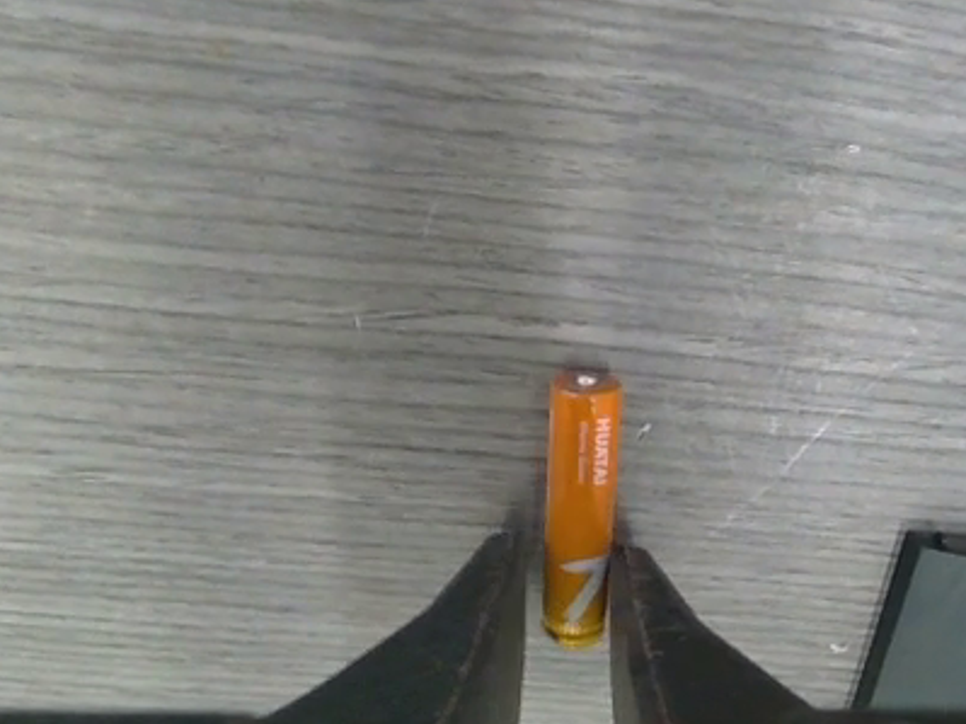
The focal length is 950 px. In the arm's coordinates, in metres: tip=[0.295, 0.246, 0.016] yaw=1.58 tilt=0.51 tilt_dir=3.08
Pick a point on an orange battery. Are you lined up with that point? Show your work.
Orange battery: pixel (587, 398)
Spot straight below the gripper: (564, 561)
Gap right in the image ≈ 0.003 m
Gap up in the image ≈ 0.028 m
Image right, in the arm's axes = (cos(yaw), sin(yaw)) = (cos(1.58), sin(1.58)) = (-0.009, 1.000)
Image up, in the arm's axes = (-sin(yaw), cos(yaw)) = (-1.000, -0.009)
Move = gap right · image right + gap up · image up = 0.003 · (-0.009, 1.000) + 0.028 · (-1.000, -0.009) = (-0.028, 0.003) m
New position = tip + move = (0.295, 0.246) + (-0.028, 0.003) = (0.267, 0.249) m
Distance to move = √((-0.028)² + 0.003²) = 0.028 m
Lined up (within 0.02 m)? 0.028 ≥ 0.02, so no
